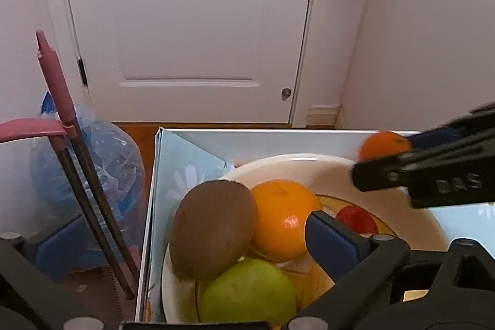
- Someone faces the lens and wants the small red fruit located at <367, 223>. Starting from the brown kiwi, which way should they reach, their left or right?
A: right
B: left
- B: left
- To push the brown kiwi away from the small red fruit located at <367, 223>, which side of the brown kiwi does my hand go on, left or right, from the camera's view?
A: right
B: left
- A: right
